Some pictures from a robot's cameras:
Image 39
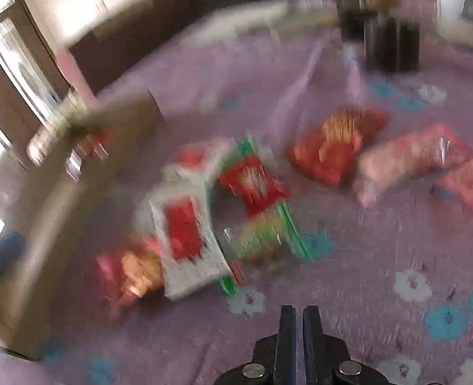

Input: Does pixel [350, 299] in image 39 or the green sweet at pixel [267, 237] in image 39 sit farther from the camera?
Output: the green sweet at pixel [267, 237] in image 39
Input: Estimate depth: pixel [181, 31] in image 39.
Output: 153.2 cm
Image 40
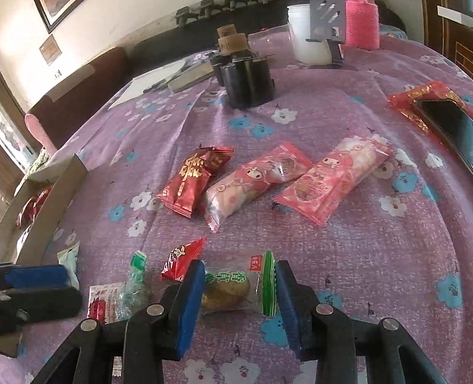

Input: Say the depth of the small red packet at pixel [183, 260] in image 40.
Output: 13.4 cm
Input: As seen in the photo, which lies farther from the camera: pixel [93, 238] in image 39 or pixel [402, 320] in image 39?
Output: pixel [93, 238] in image 39
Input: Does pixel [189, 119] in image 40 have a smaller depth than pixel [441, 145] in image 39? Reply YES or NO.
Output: NO
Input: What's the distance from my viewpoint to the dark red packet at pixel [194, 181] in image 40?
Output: 17.9 cm
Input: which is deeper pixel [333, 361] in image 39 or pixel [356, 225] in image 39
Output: pixel [356, 225] in image 39
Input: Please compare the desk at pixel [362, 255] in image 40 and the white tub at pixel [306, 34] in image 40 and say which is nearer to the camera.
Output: the desk
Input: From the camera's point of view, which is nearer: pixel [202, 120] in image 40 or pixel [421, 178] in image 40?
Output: pixel [421, 178] in image 40
